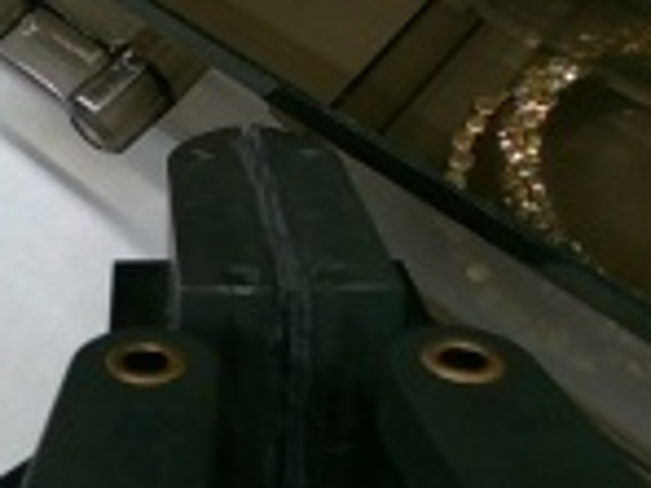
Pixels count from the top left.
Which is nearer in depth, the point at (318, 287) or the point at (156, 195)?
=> the point at (318, 287)
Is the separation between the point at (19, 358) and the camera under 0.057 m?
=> no
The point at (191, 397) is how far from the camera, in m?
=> approx. 0.064 m
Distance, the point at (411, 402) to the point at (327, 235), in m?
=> approx. 0.019 m
